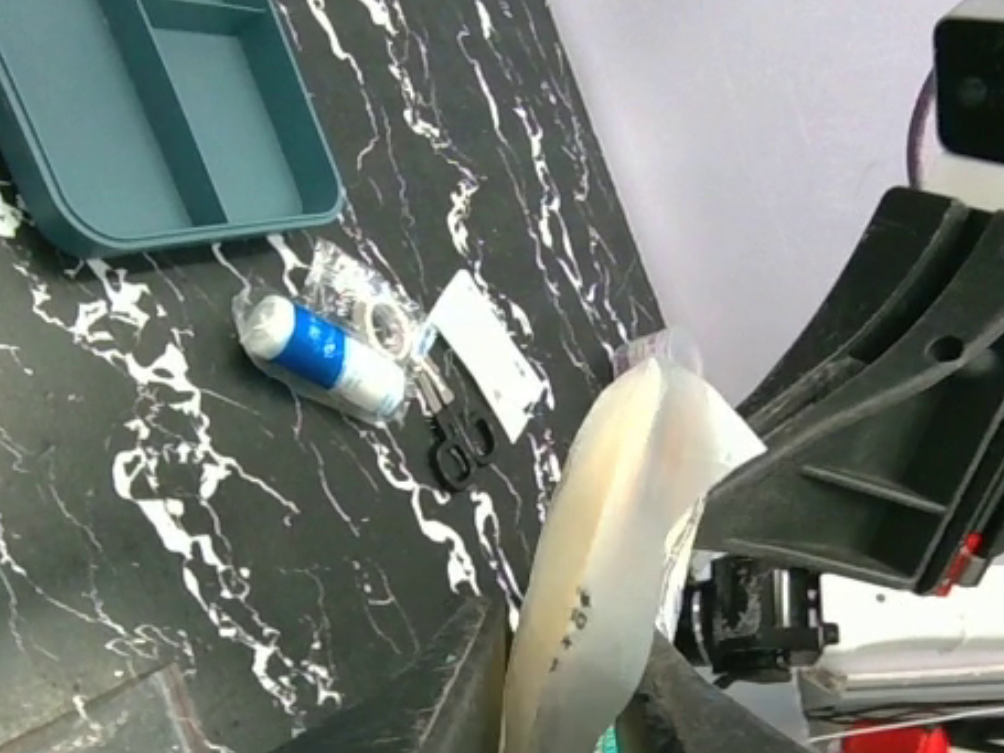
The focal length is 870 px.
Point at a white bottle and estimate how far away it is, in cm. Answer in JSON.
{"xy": [287, 343], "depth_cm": 40.1}
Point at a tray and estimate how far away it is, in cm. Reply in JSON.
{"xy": [142, 91], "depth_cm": 38.6}
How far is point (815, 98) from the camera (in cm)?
71.0
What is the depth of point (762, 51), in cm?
71.2
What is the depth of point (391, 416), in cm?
48.4
